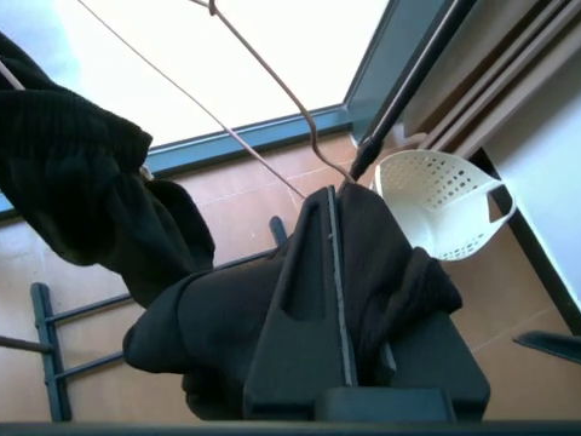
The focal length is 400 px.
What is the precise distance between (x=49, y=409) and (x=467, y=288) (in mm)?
1381

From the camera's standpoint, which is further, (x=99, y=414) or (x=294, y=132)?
(x=294, y=132)

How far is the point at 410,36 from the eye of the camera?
1.10 metres

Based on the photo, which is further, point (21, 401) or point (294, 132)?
point (294, 132)

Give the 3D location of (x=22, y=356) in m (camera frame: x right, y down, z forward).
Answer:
(-0.767, 0.398, 1.169)

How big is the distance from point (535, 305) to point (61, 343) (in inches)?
63.48

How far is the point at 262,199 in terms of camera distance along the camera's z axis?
4.754 ft

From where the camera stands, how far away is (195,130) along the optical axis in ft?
4.85

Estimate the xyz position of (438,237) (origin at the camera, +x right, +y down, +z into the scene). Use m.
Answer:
(0.529, 0.070, 1.378)

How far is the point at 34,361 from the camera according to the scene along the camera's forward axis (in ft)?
3.83

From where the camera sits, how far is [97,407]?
114.4cm

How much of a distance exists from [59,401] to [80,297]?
29.7cm

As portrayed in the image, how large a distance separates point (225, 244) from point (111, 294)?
386 mm

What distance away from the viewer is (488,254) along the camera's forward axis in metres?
1.48

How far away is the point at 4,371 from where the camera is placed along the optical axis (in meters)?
1.15

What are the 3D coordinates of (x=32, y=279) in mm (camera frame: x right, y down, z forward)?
(-799, 190, 1263)

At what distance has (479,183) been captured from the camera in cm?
125.6

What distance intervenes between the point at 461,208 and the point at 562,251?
1.288ft

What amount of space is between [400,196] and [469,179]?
250 millimetres

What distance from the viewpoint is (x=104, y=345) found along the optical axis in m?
1.21
